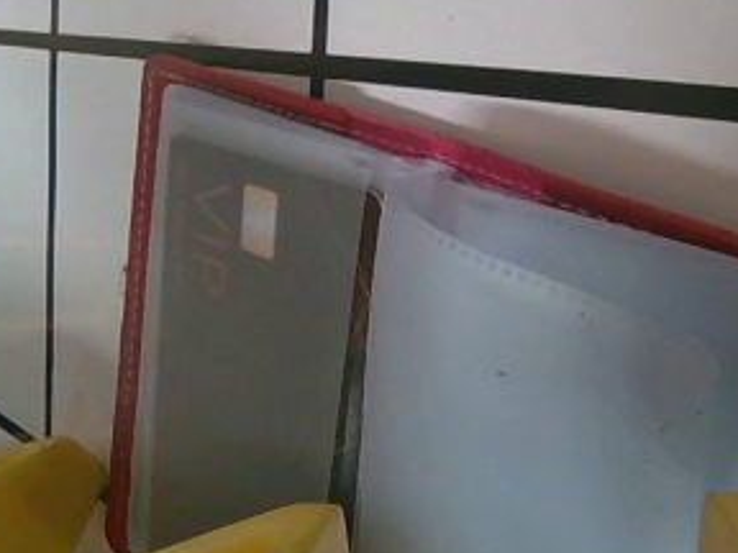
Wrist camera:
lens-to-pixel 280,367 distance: 172 mm
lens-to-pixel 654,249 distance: 111 mm
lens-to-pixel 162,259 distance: 198 mm
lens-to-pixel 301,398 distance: 168 mm
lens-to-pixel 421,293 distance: 141 mm
